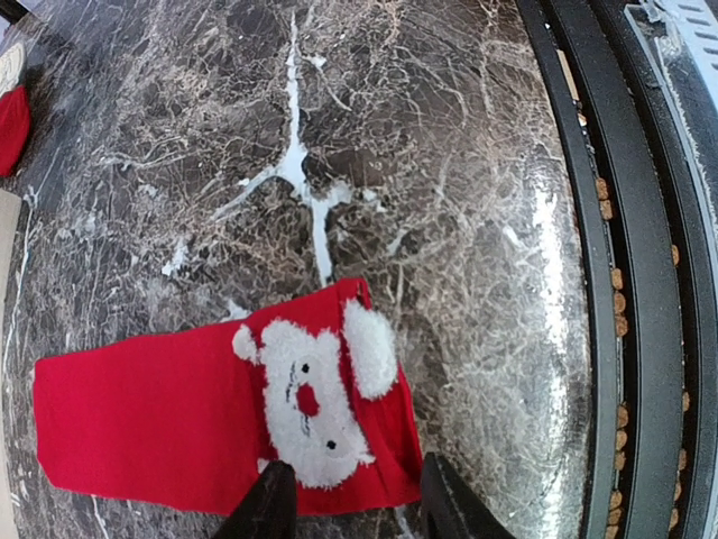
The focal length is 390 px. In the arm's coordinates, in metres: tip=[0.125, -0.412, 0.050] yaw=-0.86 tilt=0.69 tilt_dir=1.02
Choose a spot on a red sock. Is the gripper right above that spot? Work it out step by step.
Red sock: pixel (171, 420)
Where the gripper would land: (380, 447)
Error right in the picture ≈ -0.090 m
Error up in the picture ≈ 0.002 m
Picture right, in the arm's axes = (cos(yaw), sin(yaw)) = (cos(-0.86), sin(-0.86)) = (0.652, -0.758)
Picture up, in the arm's axes = (-sin(yaw), cos(yaw)) = (0.758, 0.652)
Move = error right * picture right + error up * picture up = -0.090 * (0.652, -0.758) + 0.002 * (0.758, 0.652) = (-0.057, 0.070) m
New position = tip + move = (0.125, -0.412) + (-0.057, 0.070) = (0.068, -0.342) m
Distance to move = sqrt((-0.057)^2 + 0.070^2) = 0.090 m
Lined up (within 0.02 m)? 0.090 >= 0.02, so no
